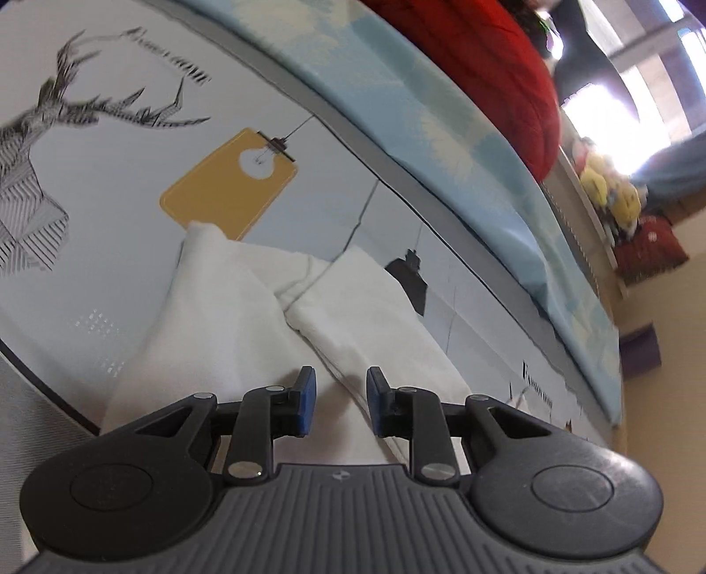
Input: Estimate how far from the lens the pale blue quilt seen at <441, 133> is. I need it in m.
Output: 0.41 m
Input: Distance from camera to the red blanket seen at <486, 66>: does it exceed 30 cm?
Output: yes
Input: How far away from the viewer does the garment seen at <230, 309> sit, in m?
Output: 0.16 m
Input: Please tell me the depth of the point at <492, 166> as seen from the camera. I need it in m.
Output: 0.49 m
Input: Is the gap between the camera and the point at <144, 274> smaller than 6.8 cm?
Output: no
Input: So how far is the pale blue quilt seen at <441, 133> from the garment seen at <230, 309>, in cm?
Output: 39 cm
